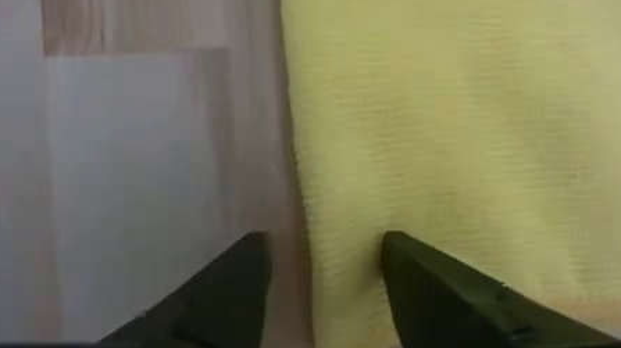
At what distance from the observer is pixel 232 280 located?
0.076 metres

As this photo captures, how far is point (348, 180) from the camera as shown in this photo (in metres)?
0.103

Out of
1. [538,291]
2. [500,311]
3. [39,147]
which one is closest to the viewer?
[500,311]

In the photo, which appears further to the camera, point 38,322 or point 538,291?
point 538,291

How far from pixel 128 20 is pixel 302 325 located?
7.8 cm

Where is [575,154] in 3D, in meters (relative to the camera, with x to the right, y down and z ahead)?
(0.064, -0.005, 0.114)

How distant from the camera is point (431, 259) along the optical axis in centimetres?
8.9

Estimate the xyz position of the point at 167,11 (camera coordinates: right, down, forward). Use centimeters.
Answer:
(-3.1, -3.6, 9.6)

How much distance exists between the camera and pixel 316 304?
10.2cm

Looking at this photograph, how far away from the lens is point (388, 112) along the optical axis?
0.345 ft

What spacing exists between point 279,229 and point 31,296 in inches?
2.16

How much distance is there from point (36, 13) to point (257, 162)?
57 mm

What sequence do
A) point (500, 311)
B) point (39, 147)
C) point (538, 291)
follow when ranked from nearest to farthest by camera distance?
point (500, 311)
point (39, 147)
point (538, 291)

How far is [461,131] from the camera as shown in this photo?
4.27 inches

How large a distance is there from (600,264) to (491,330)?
0.226ft

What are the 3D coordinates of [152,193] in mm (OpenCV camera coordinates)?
(-34, 4, 96)

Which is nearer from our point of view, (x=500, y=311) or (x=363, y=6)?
(x=500, y=311)

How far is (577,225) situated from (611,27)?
0.050 meters

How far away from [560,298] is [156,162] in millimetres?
101

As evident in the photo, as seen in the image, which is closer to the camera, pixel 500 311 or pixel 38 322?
pixel 500 311

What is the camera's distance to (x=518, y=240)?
0.364 feet

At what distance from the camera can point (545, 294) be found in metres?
0.112

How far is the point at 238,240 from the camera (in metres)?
0.098
